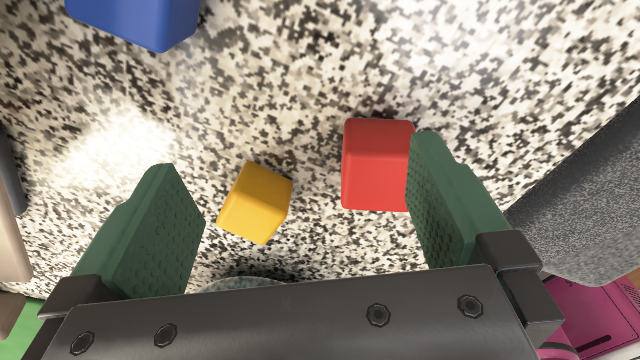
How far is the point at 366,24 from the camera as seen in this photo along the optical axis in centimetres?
18.2

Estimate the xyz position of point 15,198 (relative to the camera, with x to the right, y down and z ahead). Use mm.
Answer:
(-283, 17, 279)

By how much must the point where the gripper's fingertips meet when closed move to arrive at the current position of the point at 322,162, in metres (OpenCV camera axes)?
(0.012, -0.015, 0.116)

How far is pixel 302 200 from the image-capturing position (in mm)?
275

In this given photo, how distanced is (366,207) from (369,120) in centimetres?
6.1

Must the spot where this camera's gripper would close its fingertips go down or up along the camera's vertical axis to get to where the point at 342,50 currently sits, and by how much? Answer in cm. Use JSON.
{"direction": "up", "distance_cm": 8.3}

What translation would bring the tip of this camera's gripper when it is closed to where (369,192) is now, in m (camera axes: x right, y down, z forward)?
(0.043, 0.007, 0.068)

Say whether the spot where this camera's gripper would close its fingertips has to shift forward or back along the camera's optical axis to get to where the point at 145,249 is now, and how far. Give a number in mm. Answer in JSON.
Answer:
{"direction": "back", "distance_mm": 33}

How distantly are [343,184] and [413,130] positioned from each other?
0.198ft

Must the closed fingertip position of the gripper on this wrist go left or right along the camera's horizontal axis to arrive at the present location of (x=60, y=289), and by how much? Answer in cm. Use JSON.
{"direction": "left", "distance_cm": 5.8}

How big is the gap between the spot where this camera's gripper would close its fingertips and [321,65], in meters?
0.10

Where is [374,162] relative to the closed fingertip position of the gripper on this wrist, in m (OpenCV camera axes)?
(0.043, -0.012, 0.053)

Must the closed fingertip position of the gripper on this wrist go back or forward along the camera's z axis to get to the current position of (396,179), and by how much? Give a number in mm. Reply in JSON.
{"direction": "forward", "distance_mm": 60}

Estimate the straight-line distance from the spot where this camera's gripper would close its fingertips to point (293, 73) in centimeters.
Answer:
10.3

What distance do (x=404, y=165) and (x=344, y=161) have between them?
37 mm

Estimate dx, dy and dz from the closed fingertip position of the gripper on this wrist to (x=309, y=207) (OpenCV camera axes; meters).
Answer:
(0.000, 0.025, 0.149)

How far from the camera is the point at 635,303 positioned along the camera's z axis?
0.95m

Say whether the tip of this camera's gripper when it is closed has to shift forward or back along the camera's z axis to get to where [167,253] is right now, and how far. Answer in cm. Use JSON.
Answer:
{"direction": "back", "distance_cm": 2.1}

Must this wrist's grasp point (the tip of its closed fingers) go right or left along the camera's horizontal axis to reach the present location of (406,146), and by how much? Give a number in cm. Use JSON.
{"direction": "right", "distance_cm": 6.4}

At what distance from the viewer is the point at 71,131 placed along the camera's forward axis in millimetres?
243
